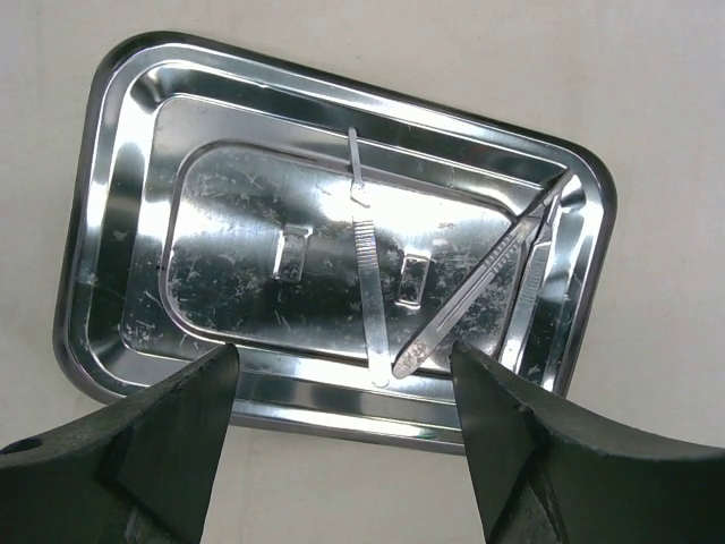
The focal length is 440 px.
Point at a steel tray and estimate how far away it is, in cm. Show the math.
Location: (210, 237)
Edges: (73, 205), (593, 294)
Span in pixels = sqrt((593 - 73)^2 + (294 - 205)^2) = 528 px
Physical span ≈ 24.8 cm
Distance from the camera = focal length * physical span / span in pixels = 440 * 24.8 / 528 = 20.7 cm
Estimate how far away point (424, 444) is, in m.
0.228
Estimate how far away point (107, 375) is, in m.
0.199
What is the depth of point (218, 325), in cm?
20.4
